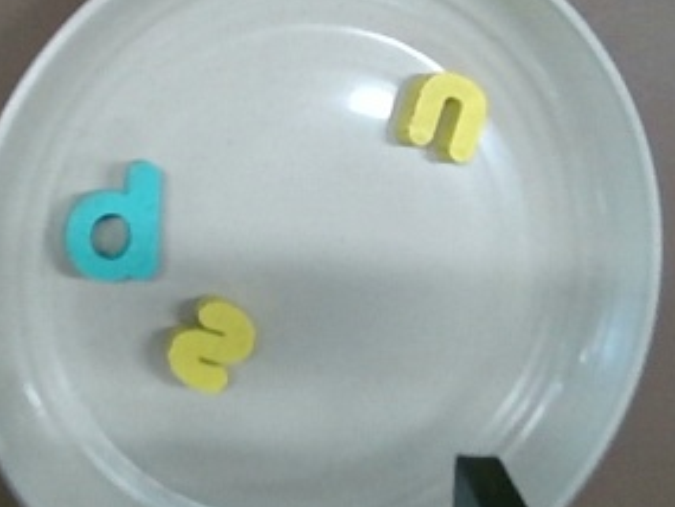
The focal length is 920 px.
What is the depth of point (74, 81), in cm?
23.0
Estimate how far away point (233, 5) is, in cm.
24.6
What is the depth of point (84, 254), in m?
0.24
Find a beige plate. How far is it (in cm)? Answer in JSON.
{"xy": [553, 351], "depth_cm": 27.9}
